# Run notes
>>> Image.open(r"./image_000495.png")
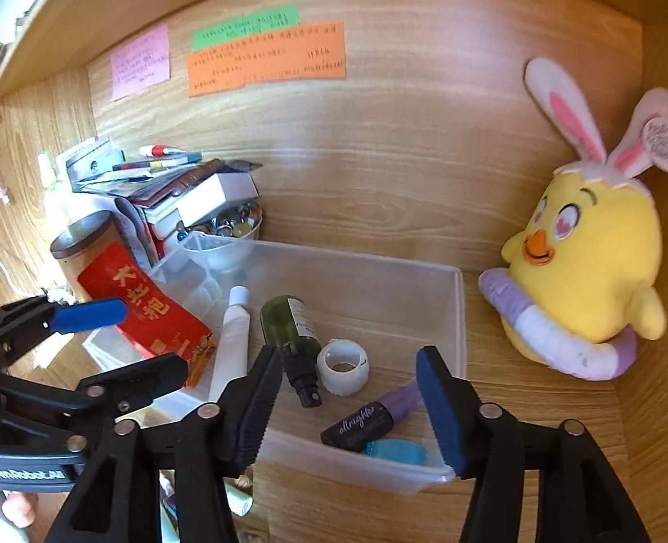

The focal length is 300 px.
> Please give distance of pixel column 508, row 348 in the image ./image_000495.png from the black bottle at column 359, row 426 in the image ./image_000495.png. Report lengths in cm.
16.6 centimetres
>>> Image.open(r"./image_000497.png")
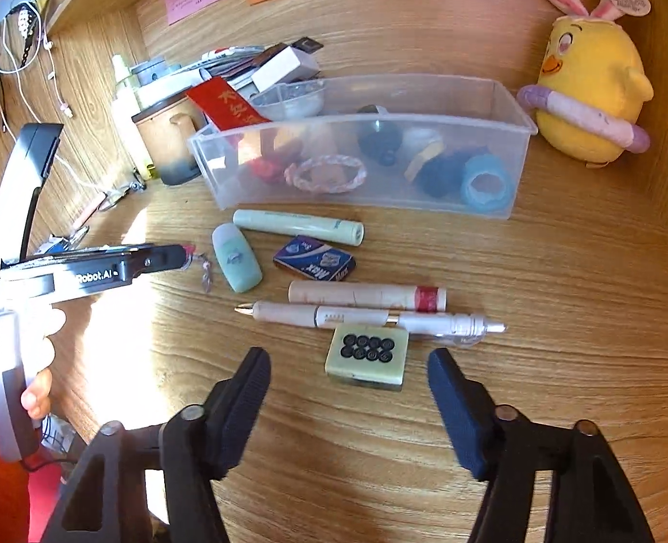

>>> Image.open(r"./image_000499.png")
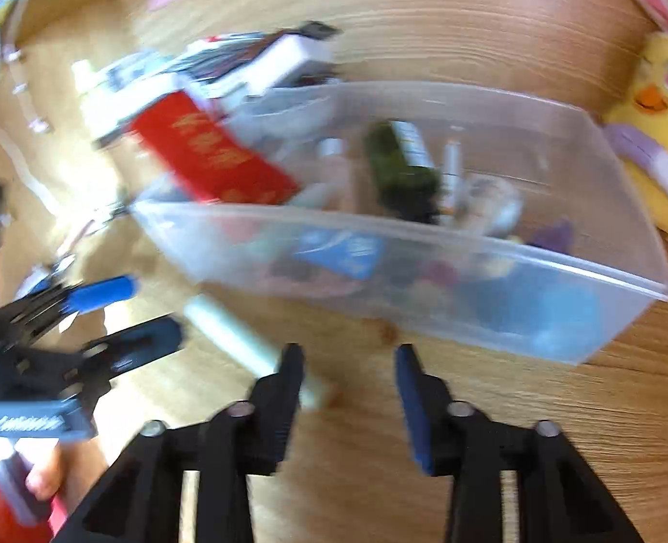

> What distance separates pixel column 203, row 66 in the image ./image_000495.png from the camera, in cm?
27.7 centimetres
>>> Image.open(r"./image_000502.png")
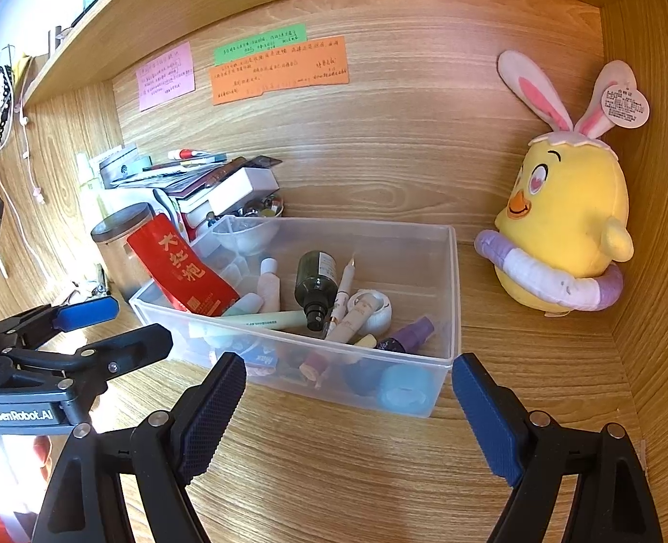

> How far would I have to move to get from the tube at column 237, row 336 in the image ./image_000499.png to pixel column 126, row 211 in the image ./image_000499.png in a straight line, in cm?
30.8 centimetres
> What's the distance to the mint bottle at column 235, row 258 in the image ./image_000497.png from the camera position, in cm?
18.8 centimetres
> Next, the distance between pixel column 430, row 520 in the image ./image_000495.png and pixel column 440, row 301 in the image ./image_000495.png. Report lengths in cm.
17.3 centimetres
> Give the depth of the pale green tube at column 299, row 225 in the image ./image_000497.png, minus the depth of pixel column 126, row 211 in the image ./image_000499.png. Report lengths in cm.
-12.4 centimetres
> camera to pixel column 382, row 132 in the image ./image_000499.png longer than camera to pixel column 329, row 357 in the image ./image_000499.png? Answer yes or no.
yes
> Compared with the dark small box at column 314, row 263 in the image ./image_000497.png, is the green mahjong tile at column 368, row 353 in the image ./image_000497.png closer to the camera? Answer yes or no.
yes
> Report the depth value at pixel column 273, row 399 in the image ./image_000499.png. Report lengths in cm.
8.3 centimetres
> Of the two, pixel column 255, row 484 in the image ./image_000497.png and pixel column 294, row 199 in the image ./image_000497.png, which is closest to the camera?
pixel column 255, row 484 in the image ./image_000497.png
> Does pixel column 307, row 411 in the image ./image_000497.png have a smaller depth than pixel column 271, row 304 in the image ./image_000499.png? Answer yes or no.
yes
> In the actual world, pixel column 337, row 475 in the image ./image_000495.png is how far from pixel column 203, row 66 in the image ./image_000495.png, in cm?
42.7 centimetres
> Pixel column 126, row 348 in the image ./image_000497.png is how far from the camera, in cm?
17.1 centimetres
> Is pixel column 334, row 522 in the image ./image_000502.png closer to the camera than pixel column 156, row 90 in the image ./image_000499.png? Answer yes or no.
yes
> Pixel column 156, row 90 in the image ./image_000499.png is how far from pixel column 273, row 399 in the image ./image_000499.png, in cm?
31.5 centimetres
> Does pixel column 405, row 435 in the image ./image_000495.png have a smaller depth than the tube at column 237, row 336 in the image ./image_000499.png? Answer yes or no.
no
